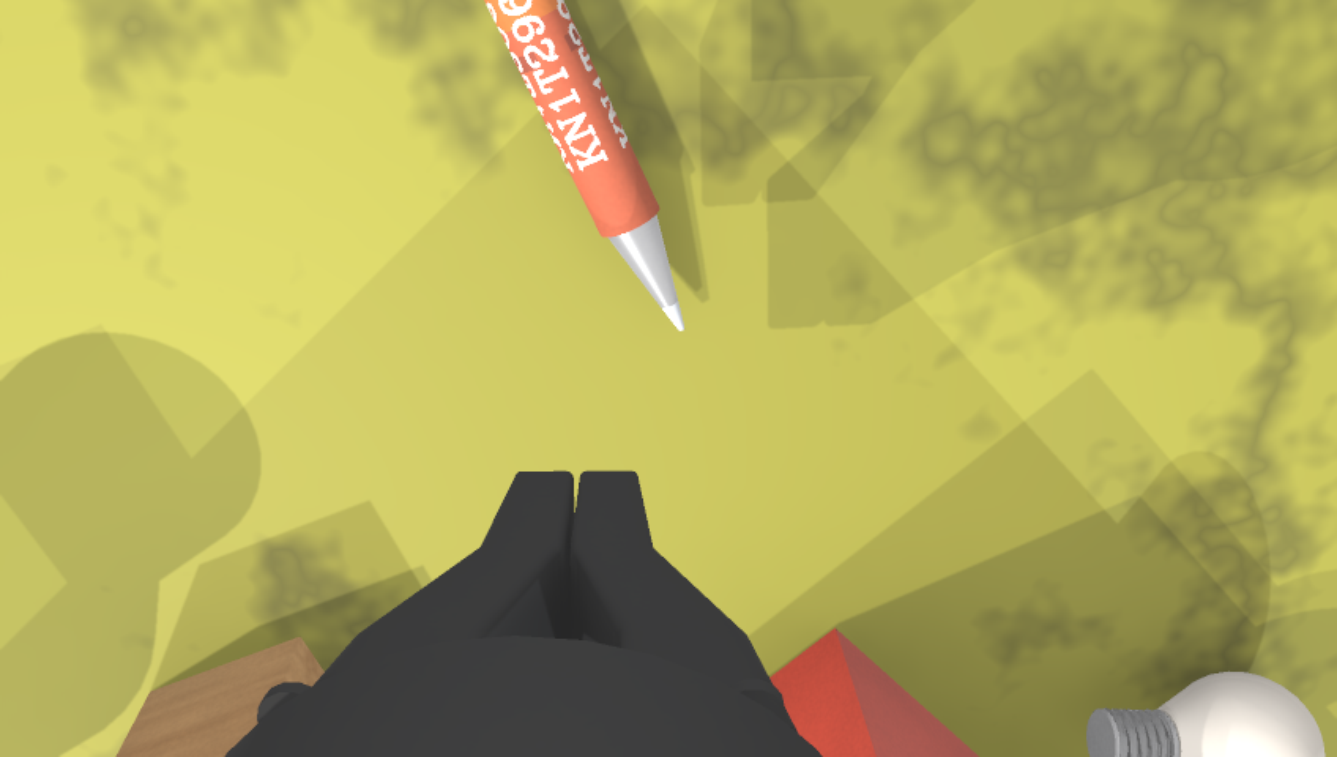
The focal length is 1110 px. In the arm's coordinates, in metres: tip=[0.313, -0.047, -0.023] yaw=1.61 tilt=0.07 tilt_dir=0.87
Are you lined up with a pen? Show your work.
Pen: at (588, 137)
Spot straight below the gripper: (581, 402)
Error right in the picture ≈ 0.002 m
Error up in the picture ≈ 0.046 m
Picture right, in the arm's axes = (cos(yaw), sin(yaw)) = (cos(1.61), sin(1.61)) = (-0.039, 0.999)
Picture up, in the arm's axes = (-sin(yaw), cos(yaw)) = (-0.999, -0.039)
Move = error right × picture right + error up × picture up = 0.002 × (-0.039, 0.999) + 0.046 × (-0.999, -0.039) = (-0.046, 0.000) m
Goal = tip + move = (0.313, -0.047) + (-0.046, 0.000) = (0.267, -0.047) m
Distance to move = √((-0.046)² + 0.000²) = 0.046 m
Lined up (within 0.02 m)? 0.046 ≥ 0.02, so no
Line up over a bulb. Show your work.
Bulb: at (1211, 723)
Spot straight below the gripper: (581, 402)
Error right in the picture ≈ 0.110 m
Error up in the picture ≈ -0.058 m
Picture right, in the arm's axes = (cos(yaw), sin(yaw)) = (cos(1.61), sin(1.61)) = (-0.039, 0.999)
Picture up, in the arm's axes = (-sin(yaw), cos(yaw)) = (-0.999, -0.039)
Move = error right × picture right + error up × picture up = 0.110 × (-0.039, 0.999) + (-0.058) × (-0.999, -0.039) = (0.054, 0.112) m
Goal = tip + move = (0.313, -0.047) + (0.054, 0.112) = (0.367, 0.065) m
Distance to move = √(0.054² + 0.112²) = 0.124 m
Lined up before moving (within 0.02 m)? 0.124 ≥ 0.02, so no
